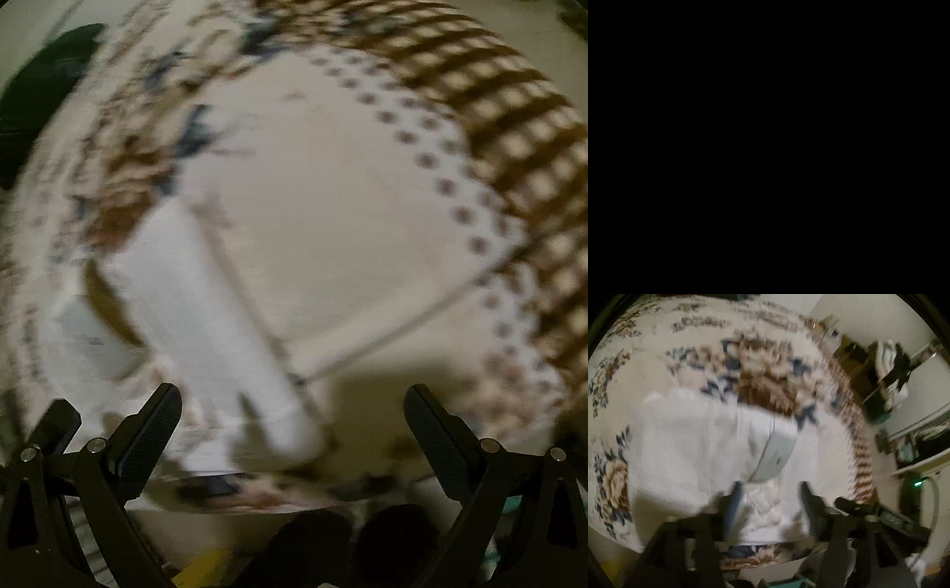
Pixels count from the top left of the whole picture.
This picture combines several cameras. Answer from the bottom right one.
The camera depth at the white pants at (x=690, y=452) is 19.2 centimetres.
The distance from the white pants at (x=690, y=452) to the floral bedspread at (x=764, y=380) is 22.1 centimetres.
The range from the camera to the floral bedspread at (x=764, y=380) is 29.3 centimetres.
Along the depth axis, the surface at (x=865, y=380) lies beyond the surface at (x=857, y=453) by 100.3 centimetres.
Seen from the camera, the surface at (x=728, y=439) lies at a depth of 21.6 centimetres.
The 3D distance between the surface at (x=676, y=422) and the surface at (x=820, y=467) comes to 28.9 centimetres.
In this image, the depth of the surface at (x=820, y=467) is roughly 28.0 centimetres.
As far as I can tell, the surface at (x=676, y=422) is 19.0 centimetres from the camera.
